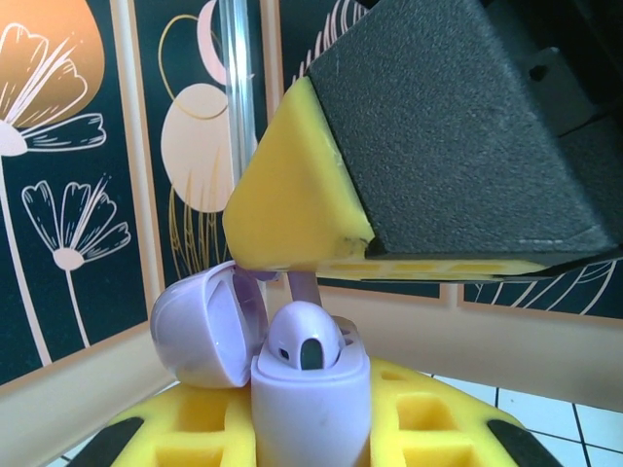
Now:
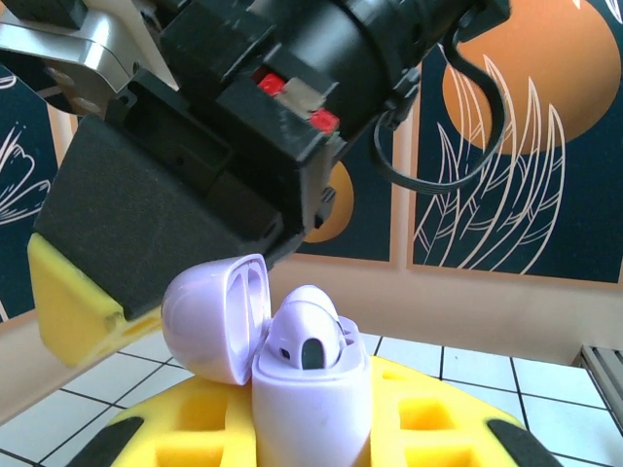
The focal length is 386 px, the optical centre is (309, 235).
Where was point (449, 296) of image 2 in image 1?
[503, 335]
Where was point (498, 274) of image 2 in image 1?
[556, 314]
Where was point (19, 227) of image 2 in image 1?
[104, 263]
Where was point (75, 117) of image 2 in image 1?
[150, 166]
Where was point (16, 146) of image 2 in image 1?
[103, 194]
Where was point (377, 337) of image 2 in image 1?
[427, 375]
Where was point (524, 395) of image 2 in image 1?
[588, 446]
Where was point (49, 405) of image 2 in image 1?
hidden
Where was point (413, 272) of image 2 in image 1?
[464, 310]
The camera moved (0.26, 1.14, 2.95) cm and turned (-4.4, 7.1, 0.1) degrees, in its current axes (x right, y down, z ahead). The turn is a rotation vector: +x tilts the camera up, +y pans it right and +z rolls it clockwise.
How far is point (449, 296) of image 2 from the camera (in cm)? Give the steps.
In image 1: (503, 335)
Lens distortion: small
Corrected for the turn = (503, 335) rotated by (4.4, -7.1, -0.1) degrees = (444, 299)
Parallax in x = 444 - 449 = -5 px, too small to triangulate
Depth ≈ 68.2 cm
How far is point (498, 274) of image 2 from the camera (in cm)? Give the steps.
In image 1: (556, 314)
Lens distortion: small
Corrected for the turn = (556, 314) rotated by (4.4, -7.1, -0.1) degrees = (491, 279)
Parallax in x = 491 - 498 = -7 px, too small to triangulate
Depth ≈ 64.4 cm
